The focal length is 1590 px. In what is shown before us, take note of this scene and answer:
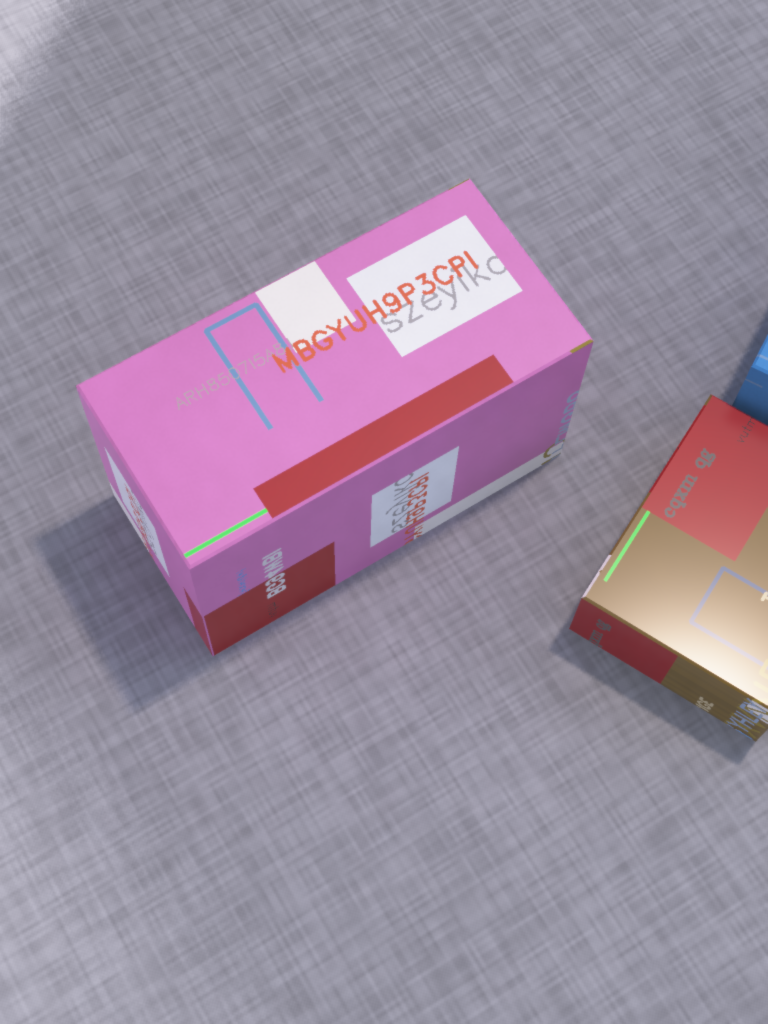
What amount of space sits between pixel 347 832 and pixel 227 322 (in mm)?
158

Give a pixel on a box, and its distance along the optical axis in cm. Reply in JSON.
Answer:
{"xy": [338, 412], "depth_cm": 44.8}

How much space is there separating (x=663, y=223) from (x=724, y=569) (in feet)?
0.484

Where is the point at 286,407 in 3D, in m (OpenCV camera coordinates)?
(-0.028, -0.030, 0.448)

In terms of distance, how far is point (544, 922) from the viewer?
18.67 inches

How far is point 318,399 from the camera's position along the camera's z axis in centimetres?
45.0

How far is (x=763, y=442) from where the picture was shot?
50.2cm

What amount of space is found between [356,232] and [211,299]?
0.189ft

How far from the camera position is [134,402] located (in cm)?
44.8

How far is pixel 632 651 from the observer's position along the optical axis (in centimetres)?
49.3

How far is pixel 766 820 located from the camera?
48.7cm

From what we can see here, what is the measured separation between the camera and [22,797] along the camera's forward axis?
486mm

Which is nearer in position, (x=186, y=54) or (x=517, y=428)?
(x=517, y=428)

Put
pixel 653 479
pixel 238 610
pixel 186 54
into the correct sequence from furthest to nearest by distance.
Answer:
pixel 186 54
pixel 653 479
pixel 238 610

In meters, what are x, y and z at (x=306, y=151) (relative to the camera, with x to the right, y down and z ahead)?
(-0.028, -0.131, 0.578)

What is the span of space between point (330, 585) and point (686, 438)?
123 millimetres

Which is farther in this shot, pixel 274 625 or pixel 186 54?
pixel 186 54

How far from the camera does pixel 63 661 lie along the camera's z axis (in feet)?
1.648
